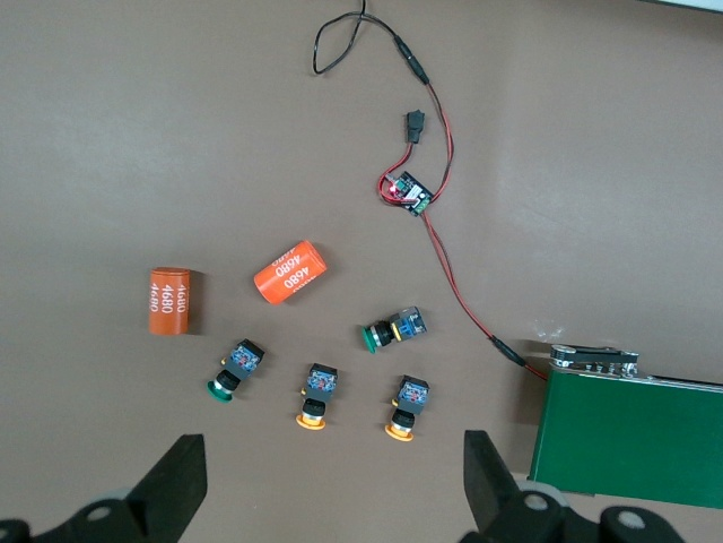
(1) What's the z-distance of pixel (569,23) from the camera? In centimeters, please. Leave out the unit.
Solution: 53.7
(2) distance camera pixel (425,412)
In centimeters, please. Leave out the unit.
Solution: 60.1
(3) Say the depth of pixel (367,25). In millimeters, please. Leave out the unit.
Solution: 536
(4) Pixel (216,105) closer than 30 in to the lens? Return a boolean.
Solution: true
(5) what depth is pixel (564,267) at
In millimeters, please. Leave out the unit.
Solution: 575
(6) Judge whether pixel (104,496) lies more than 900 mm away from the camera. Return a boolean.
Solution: false
